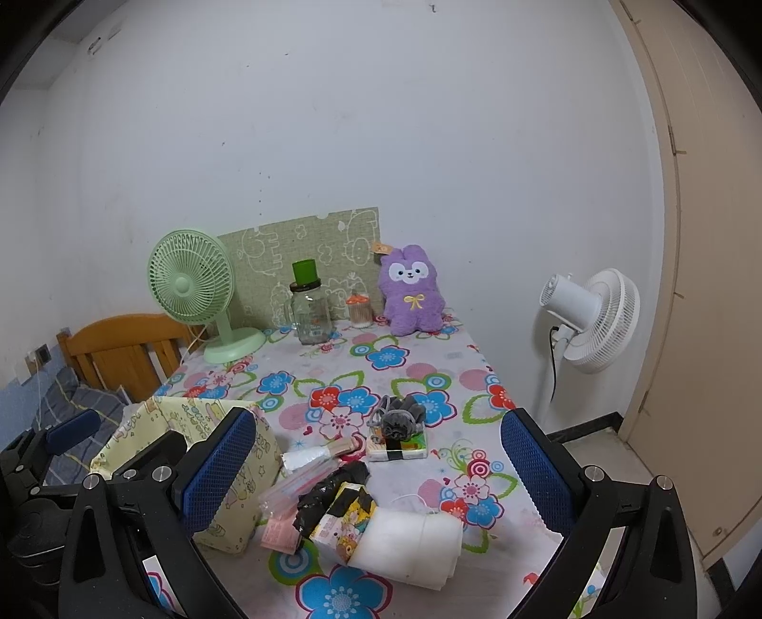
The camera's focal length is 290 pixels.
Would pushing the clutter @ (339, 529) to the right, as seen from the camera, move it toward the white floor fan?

yes

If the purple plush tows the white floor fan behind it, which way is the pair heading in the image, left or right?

left

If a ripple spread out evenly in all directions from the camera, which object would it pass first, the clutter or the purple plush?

the clutter

